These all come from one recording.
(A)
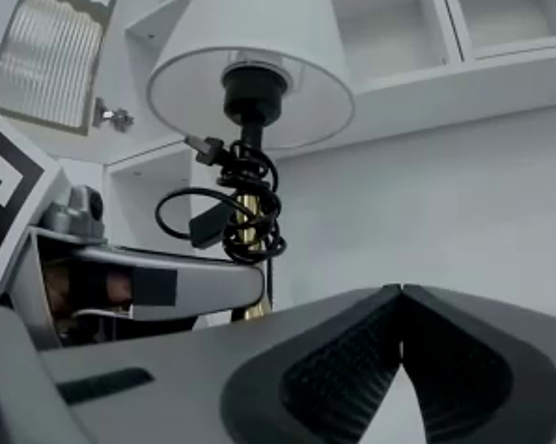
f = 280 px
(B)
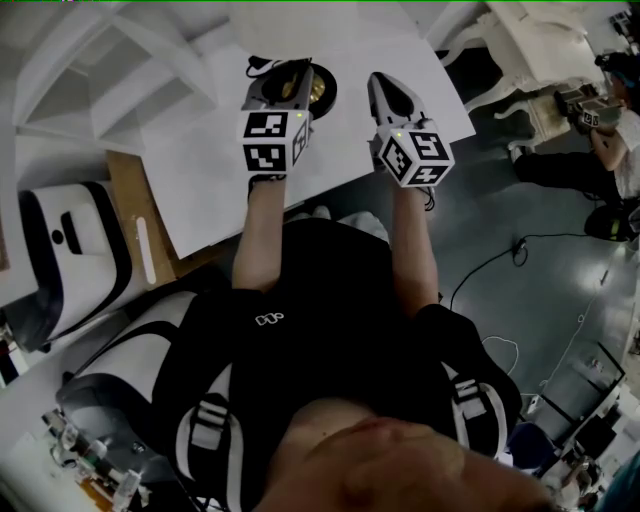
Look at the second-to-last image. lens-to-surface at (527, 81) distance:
25 cm
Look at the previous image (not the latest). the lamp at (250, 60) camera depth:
20 cm
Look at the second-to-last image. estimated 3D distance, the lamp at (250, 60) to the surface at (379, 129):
34 cm
